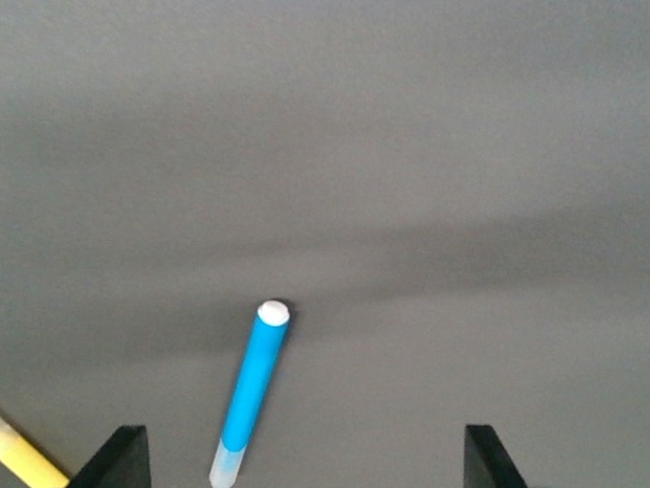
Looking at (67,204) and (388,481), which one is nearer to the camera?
(67,204)

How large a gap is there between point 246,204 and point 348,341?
0.287ft

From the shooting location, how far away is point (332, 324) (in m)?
0.271

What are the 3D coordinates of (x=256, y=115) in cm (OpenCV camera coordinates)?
(-2.8, -5.2, 22.4)

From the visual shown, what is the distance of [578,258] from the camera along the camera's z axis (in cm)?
25.2

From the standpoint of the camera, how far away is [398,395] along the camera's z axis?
29.2 centimetres

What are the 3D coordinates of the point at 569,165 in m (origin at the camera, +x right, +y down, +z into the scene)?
(0.104, -0.033, 0.231)

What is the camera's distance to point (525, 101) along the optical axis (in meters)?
0.219

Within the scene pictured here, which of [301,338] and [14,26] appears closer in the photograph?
[14,26]

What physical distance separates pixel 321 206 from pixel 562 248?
0.368 feet

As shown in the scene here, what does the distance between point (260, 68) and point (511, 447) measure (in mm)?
245

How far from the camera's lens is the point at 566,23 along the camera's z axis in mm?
205

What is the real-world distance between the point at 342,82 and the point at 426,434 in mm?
198

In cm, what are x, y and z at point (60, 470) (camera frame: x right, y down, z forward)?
(-15.7, 13.5, 32.4)

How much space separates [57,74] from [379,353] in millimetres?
192

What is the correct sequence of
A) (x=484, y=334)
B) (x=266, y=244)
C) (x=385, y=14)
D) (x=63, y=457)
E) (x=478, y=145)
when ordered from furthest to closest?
(x=63, y=457) → (x=484, y=334) → (x=266, y=244) → (x=478, y=145) → (x=385, y=14)

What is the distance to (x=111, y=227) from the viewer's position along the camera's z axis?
0.249 metres

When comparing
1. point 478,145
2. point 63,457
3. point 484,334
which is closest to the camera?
point 478,145

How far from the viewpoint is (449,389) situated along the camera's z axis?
11.39 inches

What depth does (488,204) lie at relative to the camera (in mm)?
240

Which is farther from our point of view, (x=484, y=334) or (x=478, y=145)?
(x=484, y=334)

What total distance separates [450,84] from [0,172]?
19.3 centimetres

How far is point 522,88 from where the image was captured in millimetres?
217
